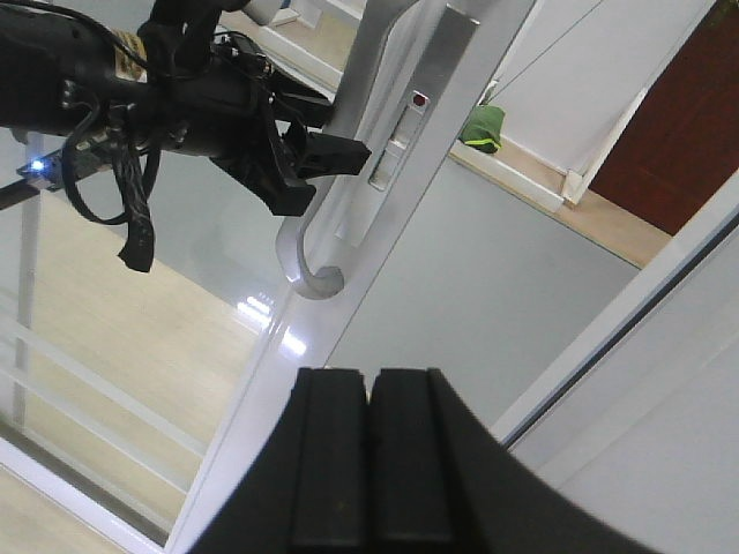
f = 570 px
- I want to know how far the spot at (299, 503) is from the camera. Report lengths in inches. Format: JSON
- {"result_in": 3.0}
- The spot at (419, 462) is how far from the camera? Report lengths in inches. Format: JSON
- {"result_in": 3.4}
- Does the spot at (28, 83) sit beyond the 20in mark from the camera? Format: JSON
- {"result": false}
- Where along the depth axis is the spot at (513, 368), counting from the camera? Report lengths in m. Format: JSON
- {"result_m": 1.807}
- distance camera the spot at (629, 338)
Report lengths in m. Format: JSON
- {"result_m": 0.453}
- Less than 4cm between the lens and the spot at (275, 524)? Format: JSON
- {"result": false}
